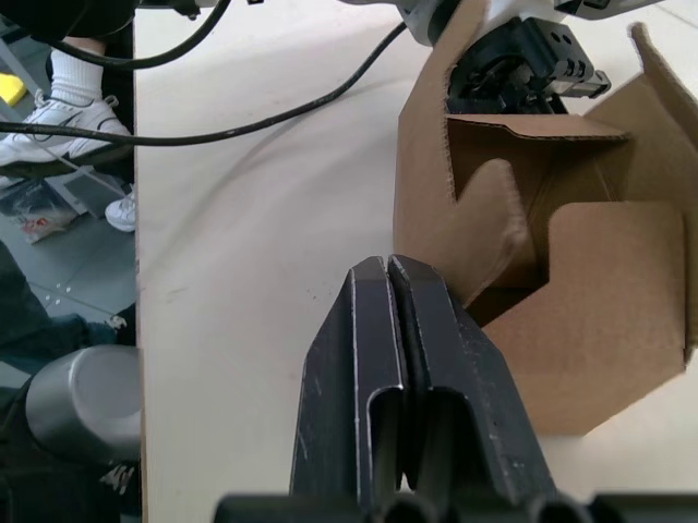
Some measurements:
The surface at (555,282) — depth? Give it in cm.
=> 9.4 cm
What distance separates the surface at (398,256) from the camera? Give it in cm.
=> 9.0 cm
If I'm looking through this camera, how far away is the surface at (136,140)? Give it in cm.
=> 29.3 cm
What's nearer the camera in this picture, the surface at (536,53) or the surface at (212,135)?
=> the surface at (536,53)
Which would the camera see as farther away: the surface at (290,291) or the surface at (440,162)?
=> the surface at (290,291)
